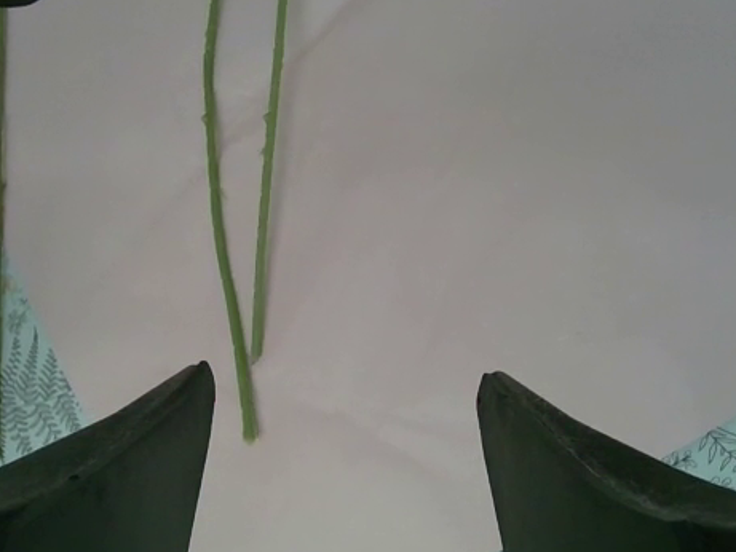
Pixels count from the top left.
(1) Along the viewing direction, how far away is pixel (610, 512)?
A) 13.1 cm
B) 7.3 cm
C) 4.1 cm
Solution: B) 7.3 cm
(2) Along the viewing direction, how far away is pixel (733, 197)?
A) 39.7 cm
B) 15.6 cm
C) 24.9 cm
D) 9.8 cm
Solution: C) 24.9 cm
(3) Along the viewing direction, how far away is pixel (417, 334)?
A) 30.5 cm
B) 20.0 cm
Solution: A) 30.5 cm
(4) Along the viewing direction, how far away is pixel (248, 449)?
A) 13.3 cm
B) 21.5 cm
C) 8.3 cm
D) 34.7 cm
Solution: D) 34.7 cm
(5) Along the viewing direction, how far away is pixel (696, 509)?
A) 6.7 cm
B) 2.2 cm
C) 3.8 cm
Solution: A) 6.7 cm
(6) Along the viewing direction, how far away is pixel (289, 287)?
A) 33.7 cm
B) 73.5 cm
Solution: A) 33.7 cm
